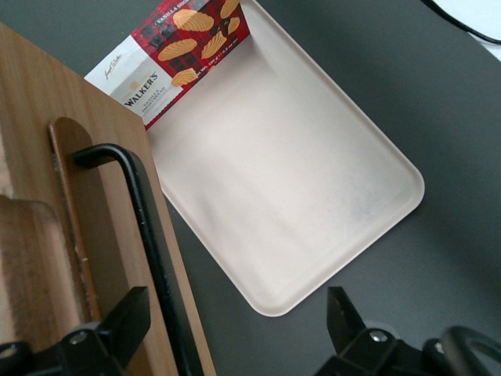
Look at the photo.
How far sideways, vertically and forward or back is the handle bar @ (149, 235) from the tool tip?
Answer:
Left 4.8 cm, up 2.6 cm, forward 1.4 cm
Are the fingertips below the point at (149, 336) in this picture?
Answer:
No
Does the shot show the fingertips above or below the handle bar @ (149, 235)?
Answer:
Below
